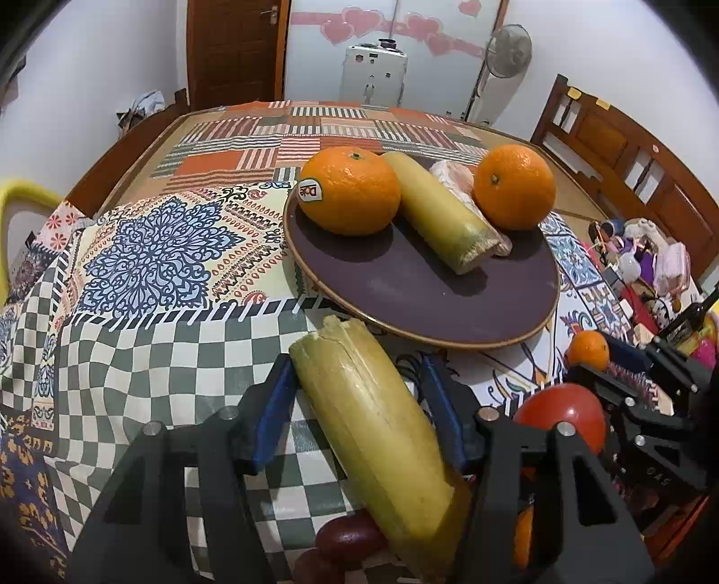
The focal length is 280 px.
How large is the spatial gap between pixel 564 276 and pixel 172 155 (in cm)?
92.5

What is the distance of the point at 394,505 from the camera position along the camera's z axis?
67 mm

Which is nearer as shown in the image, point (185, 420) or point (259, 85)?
point (185, 420)

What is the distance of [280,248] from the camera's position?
174mm

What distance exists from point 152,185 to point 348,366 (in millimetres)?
718

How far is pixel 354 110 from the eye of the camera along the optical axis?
0.944 meters

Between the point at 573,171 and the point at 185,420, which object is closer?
the point at 185,420

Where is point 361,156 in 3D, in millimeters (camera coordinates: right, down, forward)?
(1, -77, 147)

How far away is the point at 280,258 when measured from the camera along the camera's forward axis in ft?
0.549

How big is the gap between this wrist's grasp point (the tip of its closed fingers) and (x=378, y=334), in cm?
1.9

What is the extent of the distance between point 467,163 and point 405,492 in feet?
2.935

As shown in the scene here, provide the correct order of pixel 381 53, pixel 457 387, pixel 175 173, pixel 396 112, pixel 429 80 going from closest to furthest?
pixel 457 387
pixel 175 173
pixel 396 112
pixel 381 53
pixel 429 80

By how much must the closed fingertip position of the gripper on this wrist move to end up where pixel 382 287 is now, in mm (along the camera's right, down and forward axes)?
(12, -36, 18)

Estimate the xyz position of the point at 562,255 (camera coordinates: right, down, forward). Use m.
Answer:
(0.201, -0.034, 0.219)

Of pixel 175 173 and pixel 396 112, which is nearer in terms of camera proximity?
pixel 175 173

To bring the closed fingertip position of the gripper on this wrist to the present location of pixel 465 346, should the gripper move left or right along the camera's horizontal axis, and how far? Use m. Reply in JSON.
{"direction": "right", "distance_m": 0.046}

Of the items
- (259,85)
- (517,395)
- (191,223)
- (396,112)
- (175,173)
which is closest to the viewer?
(517,395)

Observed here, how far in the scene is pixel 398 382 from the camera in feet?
0.308

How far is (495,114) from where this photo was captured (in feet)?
5.163

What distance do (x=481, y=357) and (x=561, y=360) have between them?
69 mm

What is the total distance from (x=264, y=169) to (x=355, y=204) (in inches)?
21.44

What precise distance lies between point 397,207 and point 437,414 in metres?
0.118

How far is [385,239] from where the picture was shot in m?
0.176

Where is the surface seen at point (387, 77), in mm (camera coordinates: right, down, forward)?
(160, -1230, 1254)

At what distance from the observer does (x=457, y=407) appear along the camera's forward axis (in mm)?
78

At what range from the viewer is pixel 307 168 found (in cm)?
14.3

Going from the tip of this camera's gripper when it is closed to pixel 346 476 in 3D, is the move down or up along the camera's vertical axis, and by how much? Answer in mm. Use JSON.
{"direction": "down", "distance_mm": 43}
